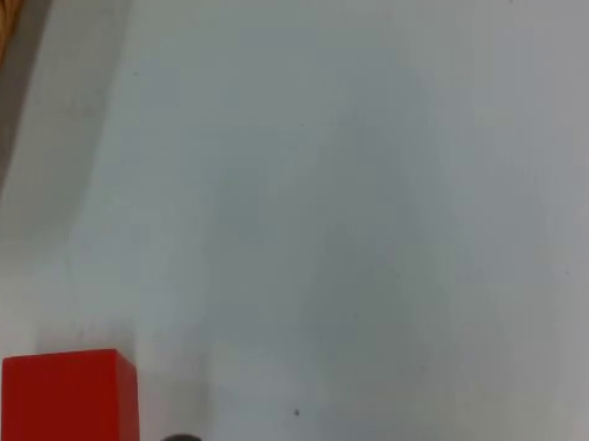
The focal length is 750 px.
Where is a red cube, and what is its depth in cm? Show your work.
Pixel: (70, 402)
Edge pixels: (1, 411), (137, 411)
Apparent size = 137 - 1 = 136 px
Actual size ≈ 6.0 cm
Depth = focal length · actual size / apparent size = 750 · 6.0 / 136 = 33.1 cm
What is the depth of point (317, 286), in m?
0.38
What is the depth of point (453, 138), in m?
0.40
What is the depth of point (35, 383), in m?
0.32
